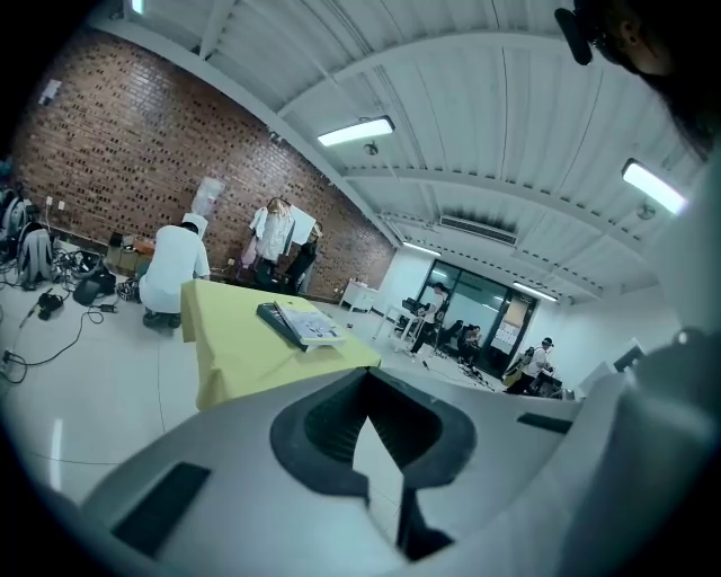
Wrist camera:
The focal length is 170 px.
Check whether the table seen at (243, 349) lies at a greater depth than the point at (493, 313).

no

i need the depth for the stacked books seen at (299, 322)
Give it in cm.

about 55.2cm

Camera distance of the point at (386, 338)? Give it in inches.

about 143.4in

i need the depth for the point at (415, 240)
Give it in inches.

about 210.8in

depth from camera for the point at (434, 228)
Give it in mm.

about 3457mm

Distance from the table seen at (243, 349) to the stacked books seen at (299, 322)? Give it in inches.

about 8.4in

